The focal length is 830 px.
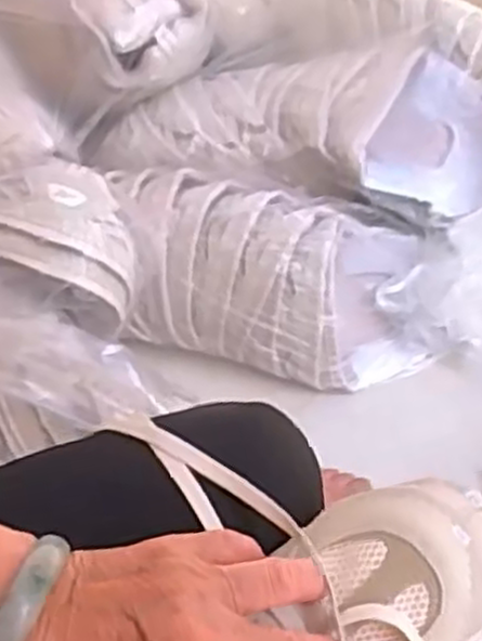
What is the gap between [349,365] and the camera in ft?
2.81

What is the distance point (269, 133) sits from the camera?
857 mm

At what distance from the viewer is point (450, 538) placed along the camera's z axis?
0.36 metres

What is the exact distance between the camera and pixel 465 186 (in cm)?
83.9

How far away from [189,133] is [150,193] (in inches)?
3.36

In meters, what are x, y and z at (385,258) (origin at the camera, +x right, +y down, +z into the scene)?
(0.146, -0.058, 0.861)

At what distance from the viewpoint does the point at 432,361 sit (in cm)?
89.1

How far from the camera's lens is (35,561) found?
0.971 ft

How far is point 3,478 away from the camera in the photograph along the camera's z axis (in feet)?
1.35

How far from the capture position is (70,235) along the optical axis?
2.403ft

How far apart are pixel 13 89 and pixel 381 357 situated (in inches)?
18.06

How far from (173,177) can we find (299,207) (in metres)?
0.12

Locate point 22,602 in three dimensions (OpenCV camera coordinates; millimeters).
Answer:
(-78, 100, 284)

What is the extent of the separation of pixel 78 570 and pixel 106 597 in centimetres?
1.7

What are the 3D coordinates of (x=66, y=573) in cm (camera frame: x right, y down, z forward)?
(-6.6, 9.5, 30.4)

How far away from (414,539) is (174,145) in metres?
0.59

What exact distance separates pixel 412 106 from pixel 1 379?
49.3 centimetres

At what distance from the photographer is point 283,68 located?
91.7 cm
